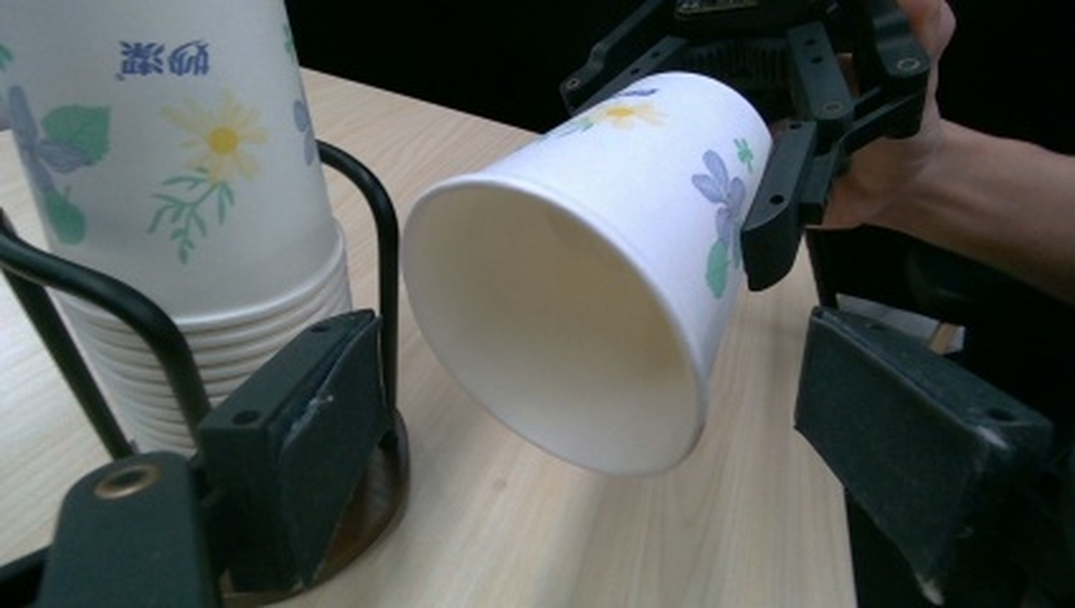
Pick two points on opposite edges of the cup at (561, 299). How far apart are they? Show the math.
Physical span: about 7.8 cm
Opposite edges: (527, 436), (612, 97)
Span in pixels = sqrt((612 - 527)^2 + (436 - 97)^2) = 349 px
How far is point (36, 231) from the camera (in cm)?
32.0
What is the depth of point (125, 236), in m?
0.118
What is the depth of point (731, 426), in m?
0.287
